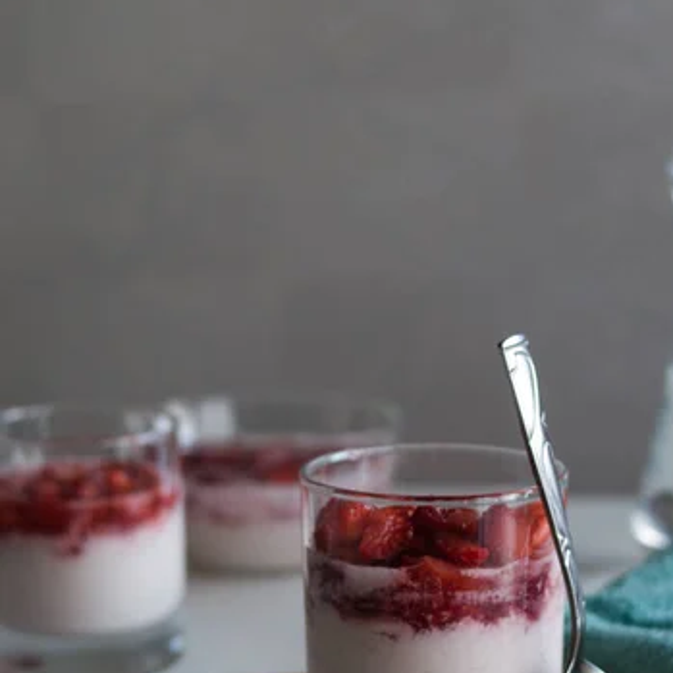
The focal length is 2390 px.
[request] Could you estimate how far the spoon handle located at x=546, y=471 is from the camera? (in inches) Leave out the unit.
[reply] 27
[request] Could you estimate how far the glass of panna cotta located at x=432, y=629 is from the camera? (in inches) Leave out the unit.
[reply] 27
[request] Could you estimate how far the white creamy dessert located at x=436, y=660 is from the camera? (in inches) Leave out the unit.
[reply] 27
